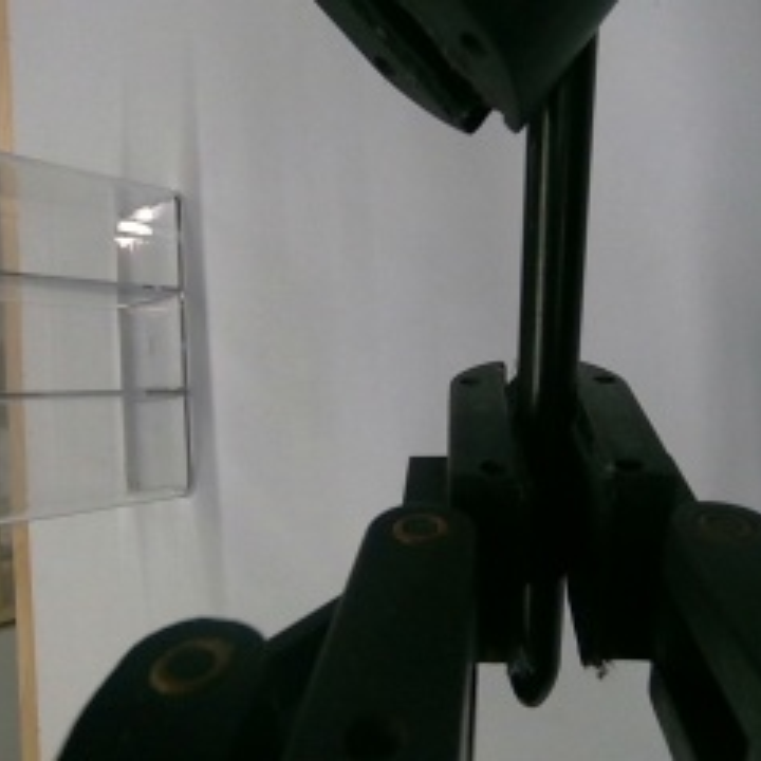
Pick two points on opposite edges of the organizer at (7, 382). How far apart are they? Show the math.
True span ≈ 12.4 cm
Edges: (0, 154), (12, 518)
Span in the image = √((12 − 0)² + (518 − 154)²) = 364 px
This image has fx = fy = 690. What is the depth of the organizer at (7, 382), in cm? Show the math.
Distance from the camera = focal length × true span ÷ span in the image = 690 × 12.4 ÷ 364 = 23.5 cm
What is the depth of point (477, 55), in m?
0.065
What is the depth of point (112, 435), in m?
0.255
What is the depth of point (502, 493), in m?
0.069
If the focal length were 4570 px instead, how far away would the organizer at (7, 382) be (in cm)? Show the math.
Distance from the camera = focal length × true span ÷ span in the image = 4570 × 12.4 ÷ 364 = 155.7 cm
